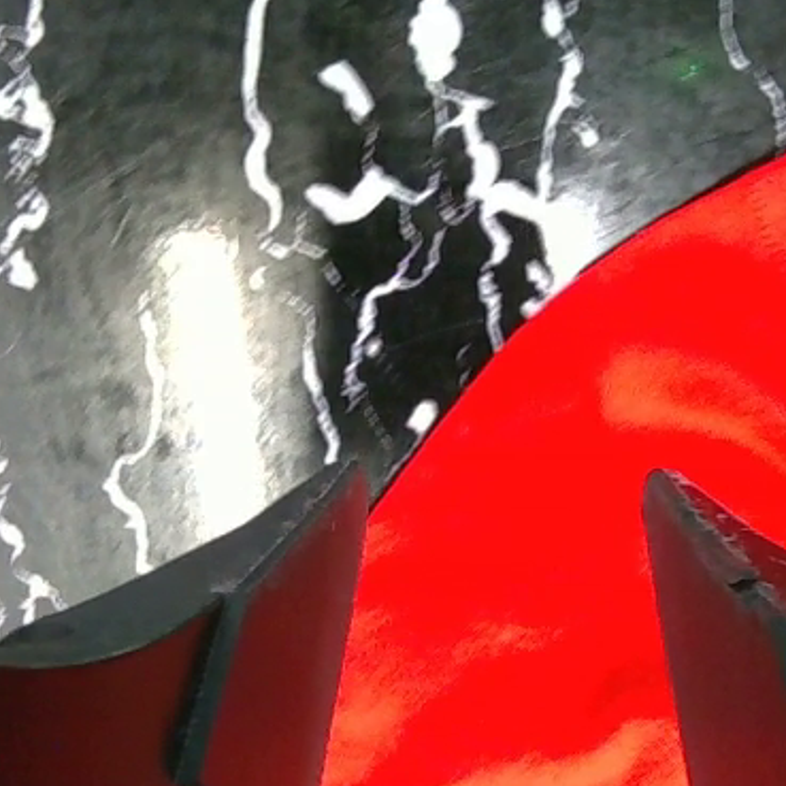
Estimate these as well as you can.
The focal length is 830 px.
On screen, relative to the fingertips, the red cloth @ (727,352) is higher.
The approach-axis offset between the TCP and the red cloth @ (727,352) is 40 mm.
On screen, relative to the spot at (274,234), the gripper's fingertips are lower.
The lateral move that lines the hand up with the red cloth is 48 mm right.
